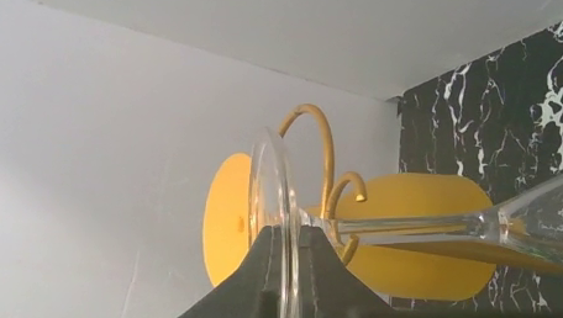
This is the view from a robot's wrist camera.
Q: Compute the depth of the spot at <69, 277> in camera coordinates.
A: about 59.6 cm
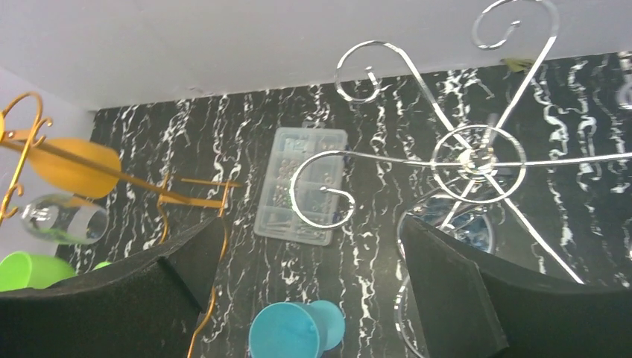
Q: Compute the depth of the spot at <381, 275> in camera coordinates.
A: about 51.4 cm
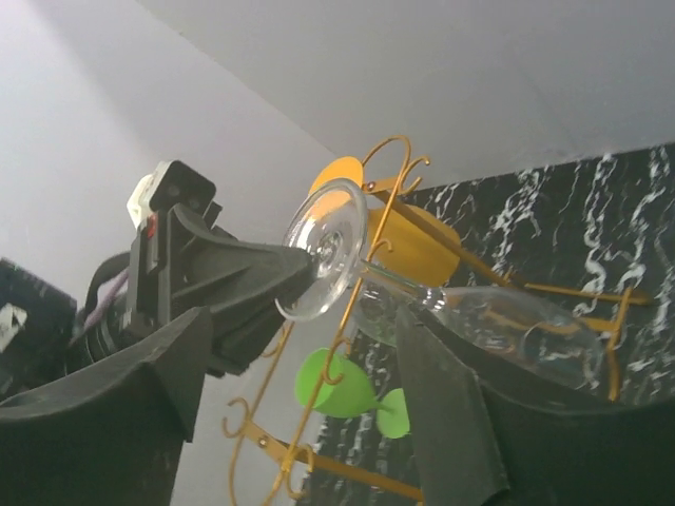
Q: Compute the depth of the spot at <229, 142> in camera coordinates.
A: about 77.8 cm
